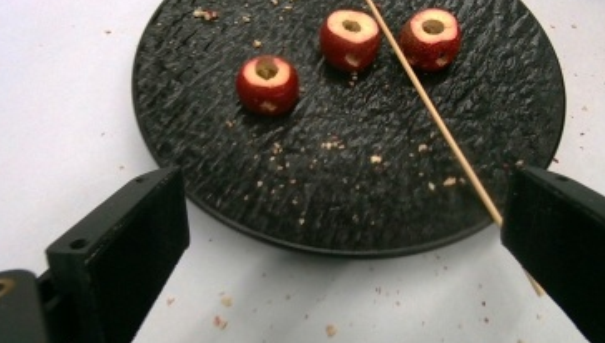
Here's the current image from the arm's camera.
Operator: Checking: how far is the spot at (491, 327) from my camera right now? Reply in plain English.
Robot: Estimated at 14.1 cm.
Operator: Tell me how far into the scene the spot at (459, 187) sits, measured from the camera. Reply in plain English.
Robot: That's 14.9 cm.
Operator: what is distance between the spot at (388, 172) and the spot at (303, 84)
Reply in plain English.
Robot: I get 6.5 cm.
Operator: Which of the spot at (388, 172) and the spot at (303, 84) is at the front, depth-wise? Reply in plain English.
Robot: The nearer one is the spot at (388, 172).
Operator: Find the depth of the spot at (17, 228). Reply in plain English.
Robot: Somewhere near 16.0 cm.
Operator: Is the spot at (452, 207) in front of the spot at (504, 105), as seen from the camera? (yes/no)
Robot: Yes
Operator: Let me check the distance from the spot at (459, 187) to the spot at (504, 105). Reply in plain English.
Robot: My estimate is 5.4 cm.
